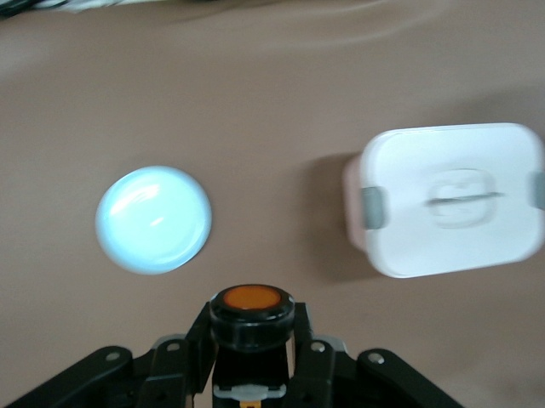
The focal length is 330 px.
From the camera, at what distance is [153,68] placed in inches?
23.10

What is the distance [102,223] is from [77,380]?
534 millimetres

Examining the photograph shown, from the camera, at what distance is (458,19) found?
69.3cm

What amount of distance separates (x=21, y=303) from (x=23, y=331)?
5.1 centimetres

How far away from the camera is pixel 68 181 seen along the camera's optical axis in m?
0.569

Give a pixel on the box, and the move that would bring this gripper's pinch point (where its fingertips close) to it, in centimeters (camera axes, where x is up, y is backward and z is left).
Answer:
(451, 200), offset (7.4, -37.1, -29.8)

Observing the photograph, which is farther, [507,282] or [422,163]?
[507,282]

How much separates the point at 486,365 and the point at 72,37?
106.6 centimetres

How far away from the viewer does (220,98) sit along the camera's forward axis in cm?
61.0

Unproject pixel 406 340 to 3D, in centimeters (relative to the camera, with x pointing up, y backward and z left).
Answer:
(-28.4, -70.0, -28.1)

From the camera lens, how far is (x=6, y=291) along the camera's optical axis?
0.559 m

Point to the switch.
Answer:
(252, 300)

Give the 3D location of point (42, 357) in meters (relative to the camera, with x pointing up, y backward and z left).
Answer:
(-0.263, -0.573, 0.408)

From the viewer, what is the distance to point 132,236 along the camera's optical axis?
589 millimetres

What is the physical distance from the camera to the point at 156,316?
1.985 ft

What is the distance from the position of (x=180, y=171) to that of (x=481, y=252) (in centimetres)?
53.9

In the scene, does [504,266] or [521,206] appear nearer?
[521,206]

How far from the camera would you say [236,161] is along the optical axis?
620mm

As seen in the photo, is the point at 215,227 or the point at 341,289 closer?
the point at 215,227
